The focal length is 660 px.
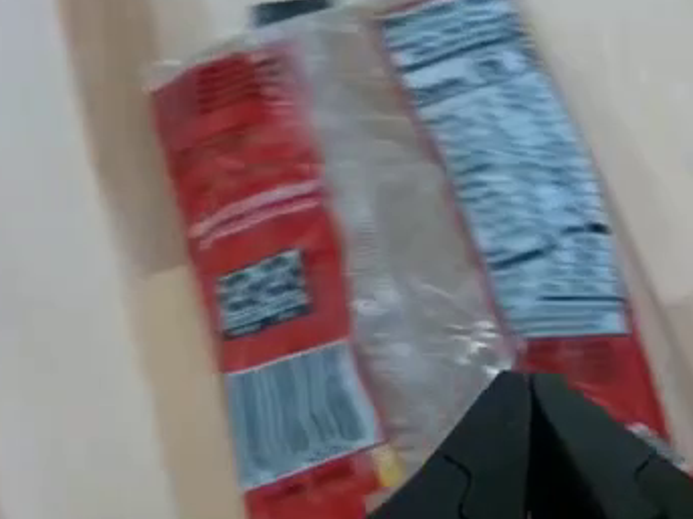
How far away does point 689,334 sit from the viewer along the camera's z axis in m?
0.154

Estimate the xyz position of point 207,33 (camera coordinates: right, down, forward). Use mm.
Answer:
(-42, -70, 215)

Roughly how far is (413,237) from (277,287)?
36 mm

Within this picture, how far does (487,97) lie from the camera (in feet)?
0.559

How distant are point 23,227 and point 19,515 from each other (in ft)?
0.263

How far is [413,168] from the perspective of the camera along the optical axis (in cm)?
16.9

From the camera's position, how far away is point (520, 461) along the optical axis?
0.069m

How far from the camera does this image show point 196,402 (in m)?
0.178

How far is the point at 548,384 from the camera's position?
0.092 m

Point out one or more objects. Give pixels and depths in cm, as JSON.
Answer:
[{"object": "bag", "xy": [413, 425], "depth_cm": 15.1}]

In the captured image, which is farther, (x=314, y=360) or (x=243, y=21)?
(x=243, y=21)

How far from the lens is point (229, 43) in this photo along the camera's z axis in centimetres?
20.0

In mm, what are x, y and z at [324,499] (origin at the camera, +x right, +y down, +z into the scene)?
(-5, 56, 151)

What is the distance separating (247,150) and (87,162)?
2.22 inches

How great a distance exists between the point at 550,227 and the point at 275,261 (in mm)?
70

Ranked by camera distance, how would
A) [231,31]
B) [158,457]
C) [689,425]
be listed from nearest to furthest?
[689,425] → [158,457] → [231,31]

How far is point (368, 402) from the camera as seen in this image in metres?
0.155

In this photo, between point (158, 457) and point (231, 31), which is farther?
point (231, 31)
